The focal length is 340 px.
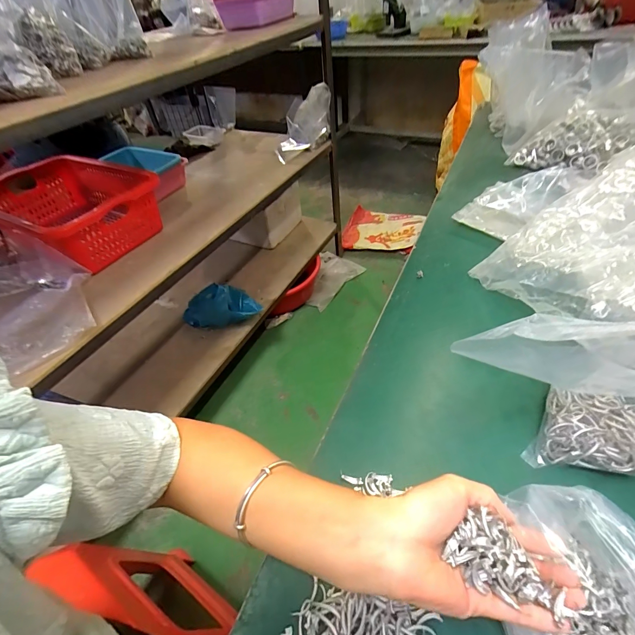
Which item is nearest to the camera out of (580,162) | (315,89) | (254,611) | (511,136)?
(254,611)

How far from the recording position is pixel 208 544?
966 millimetres

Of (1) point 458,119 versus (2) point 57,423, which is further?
(1) point 458,119

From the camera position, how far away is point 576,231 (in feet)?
1.50

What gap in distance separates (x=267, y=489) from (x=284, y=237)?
1.34 metres

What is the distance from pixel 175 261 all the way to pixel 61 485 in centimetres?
72.8

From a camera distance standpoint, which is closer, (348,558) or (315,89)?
(348,558)

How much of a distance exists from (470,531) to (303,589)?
5.88 inches

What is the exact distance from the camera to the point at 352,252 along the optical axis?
1699mm

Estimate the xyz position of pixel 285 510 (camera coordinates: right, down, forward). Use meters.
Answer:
(-0.022, 0.133, 0.232)

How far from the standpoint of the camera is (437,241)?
1.926ft

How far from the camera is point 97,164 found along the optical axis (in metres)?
0.94

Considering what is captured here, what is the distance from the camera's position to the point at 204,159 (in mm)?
1198

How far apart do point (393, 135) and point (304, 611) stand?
8.129 ft

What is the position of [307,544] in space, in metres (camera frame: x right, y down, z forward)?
(-0.006, 0.145, 0.217)

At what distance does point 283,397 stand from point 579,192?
101.4 centimetres

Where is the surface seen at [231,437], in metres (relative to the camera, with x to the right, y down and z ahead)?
(-0.077, 0.107, 0.302)

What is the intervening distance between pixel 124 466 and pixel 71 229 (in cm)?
65.8

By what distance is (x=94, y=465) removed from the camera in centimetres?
22.5

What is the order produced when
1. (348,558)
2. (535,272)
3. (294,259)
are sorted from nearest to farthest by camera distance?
1. (348,558)
2. (535,272)
3. (294,259)

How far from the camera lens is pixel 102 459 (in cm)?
23.1

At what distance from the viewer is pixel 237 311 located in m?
1.09

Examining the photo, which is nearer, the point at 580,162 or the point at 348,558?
the point at 348,558
